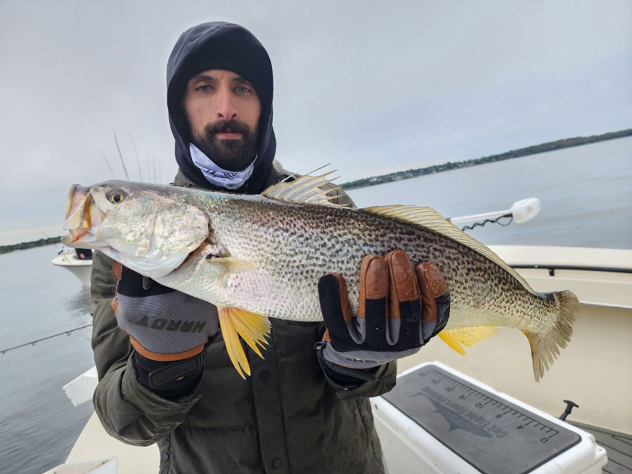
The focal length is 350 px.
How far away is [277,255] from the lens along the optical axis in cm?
174

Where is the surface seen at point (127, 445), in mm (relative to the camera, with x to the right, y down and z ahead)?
(-1858, 2059, 3457)

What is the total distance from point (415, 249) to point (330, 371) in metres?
0.80

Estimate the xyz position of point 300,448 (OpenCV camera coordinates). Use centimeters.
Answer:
(-8, 111, 184)

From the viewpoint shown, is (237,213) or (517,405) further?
(517,405)

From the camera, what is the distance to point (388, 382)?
214 centimetres

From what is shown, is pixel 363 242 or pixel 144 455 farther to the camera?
pixel 144 455

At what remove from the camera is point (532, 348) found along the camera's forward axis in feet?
6.93

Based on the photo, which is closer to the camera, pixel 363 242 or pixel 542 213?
pixel 363 242

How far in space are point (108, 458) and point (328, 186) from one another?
2871 millimetres

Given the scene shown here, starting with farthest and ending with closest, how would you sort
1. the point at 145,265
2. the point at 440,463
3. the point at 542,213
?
the point at 542,213
the point at 440,463
the point at 145,265

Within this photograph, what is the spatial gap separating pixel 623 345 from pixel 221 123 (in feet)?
14.4

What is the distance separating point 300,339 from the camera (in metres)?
1.99

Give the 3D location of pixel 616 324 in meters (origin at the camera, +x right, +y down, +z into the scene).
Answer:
(3.09, 0.91, 3.62)

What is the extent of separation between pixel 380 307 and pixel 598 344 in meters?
3.46

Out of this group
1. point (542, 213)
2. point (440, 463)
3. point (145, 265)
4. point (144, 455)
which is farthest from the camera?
point (542, 213)

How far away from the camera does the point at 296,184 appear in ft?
6.14

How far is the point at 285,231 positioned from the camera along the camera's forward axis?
1.77 metres

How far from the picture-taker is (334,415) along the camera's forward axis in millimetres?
2025

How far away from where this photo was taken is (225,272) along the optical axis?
1685 mm

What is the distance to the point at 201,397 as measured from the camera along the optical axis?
180 cm

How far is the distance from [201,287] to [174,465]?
40.2 inches

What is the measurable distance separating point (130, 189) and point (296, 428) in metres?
1.49
